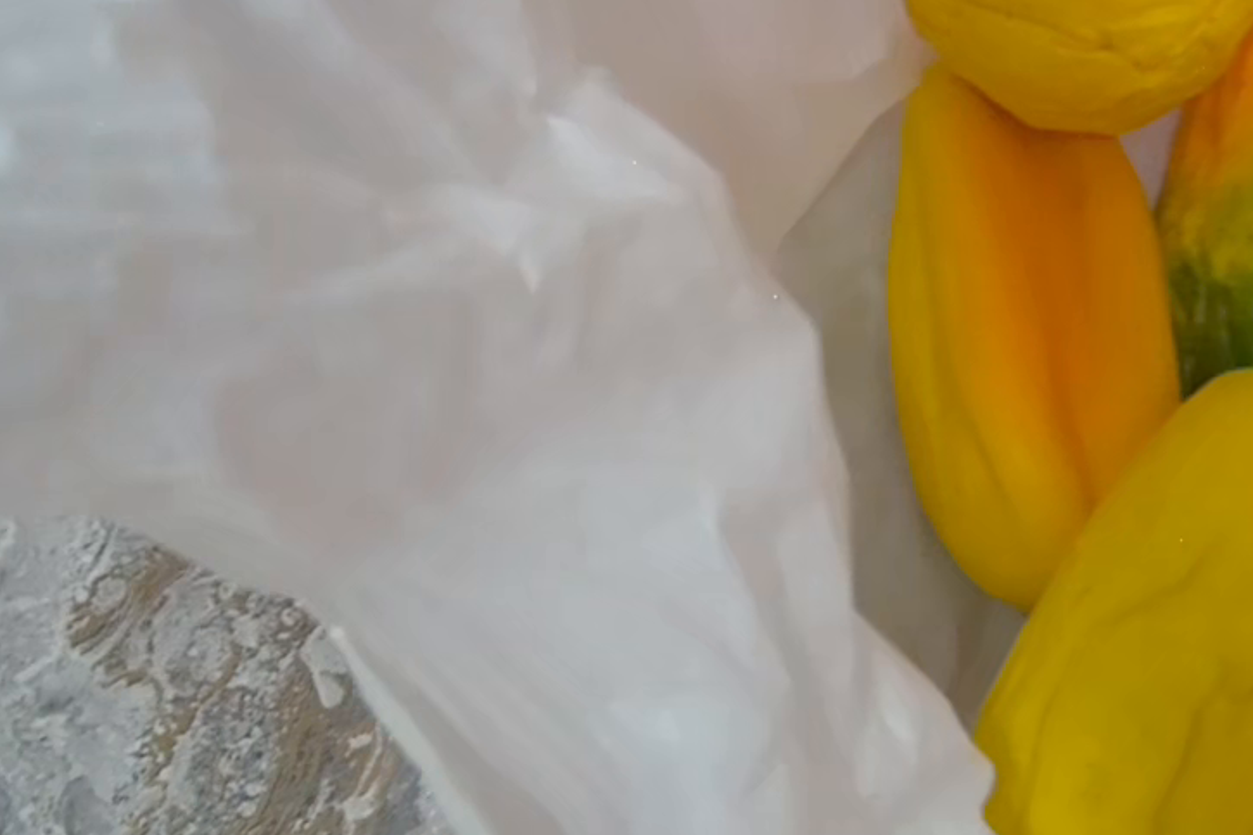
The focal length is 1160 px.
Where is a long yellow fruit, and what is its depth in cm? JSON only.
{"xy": [1029, 329], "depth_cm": 20.5}
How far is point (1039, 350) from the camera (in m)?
0.20
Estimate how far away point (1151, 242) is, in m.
0.22
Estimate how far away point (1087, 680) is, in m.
0.16
